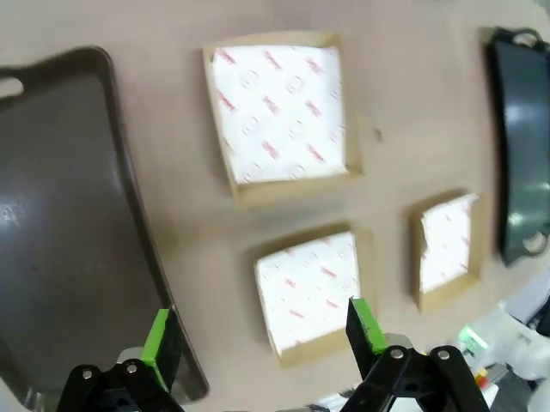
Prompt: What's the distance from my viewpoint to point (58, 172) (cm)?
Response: 24.4 centimeters.

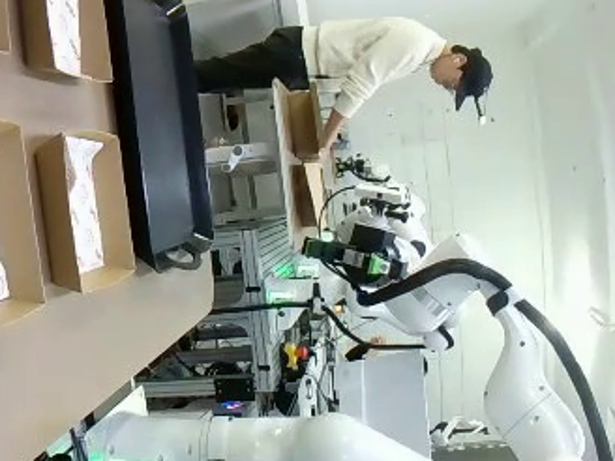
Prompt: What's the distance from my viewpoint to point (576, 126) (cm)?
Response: 417.8 centimeters.

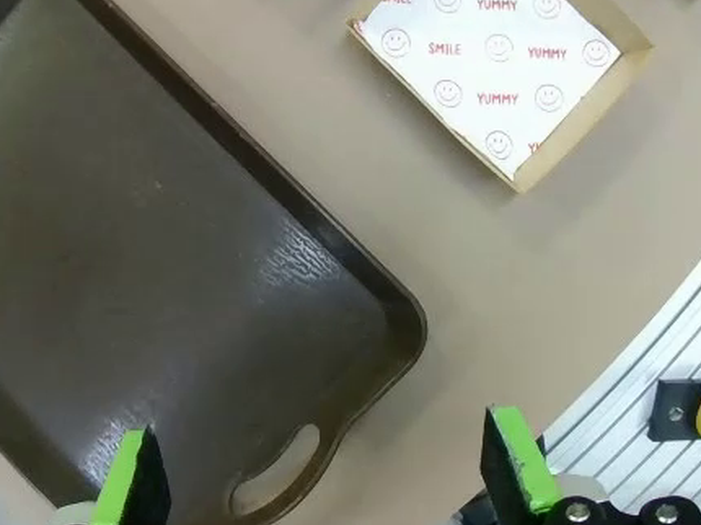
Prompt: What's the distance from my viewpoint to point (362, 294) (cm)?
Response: 35.8 centimeters.

